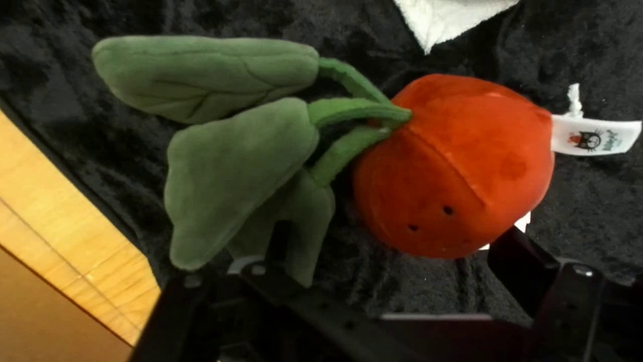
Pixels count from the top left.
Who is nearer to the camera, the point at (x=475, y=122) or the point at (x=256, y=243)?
the point at (x=475, y=122)
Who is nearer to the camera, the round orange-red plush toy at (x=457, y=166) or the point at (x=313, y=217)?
the round orange-red plush toy at (x=457, y=166)
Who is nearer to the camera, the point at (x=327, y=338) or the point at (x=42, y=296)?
the point at (x=327, y=338)
